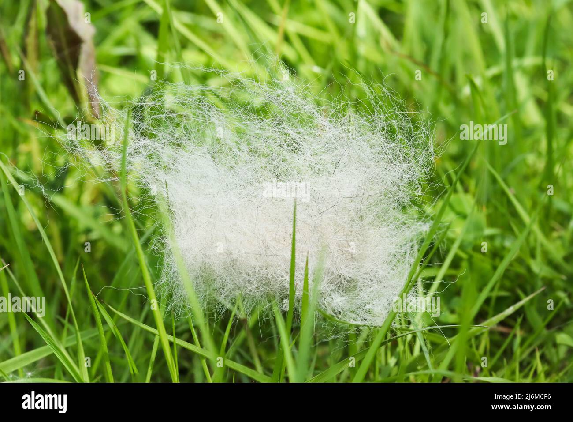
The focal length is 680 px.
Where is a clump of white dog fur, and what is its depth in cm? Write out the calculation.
Pixel: (261, 183)
Opposite edges: (66, 141), (424, 229)
Apparent span = √((424 - 66)² + (229 - 141)²) = 369 px
Physical span ≈ 12.3 cm
Depth = focal length · physical span / apparent span = 680 · 12.3 / 369 = 22.7 cm
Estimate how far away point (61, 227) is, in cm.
25.8
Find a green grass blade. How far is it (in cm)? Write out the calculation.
Pixel: (143, 261)
Opposite edges: (127, 114), (173, 380)
Apparent span = √((173 - 127)² + (380 - 114)²) = 270 px
Physical span ≈ 7.8 cm
Depth = focal length · physical span / apparent span = 680 · 7.8 / 270 = 19.6 cm
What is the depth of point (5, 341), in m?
0.230
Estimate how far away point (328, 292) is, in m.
0.222
